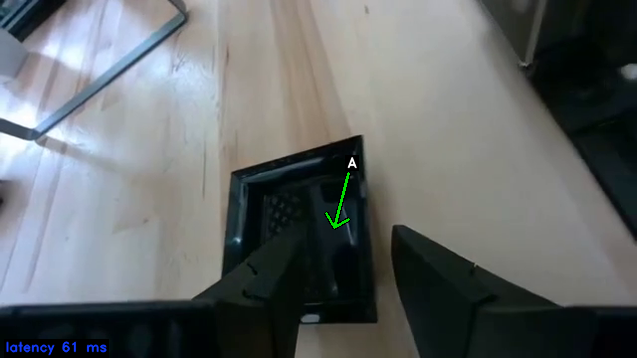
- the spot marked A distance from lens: 11.0 cm
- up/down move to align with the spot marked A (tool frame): 0.3 cm up
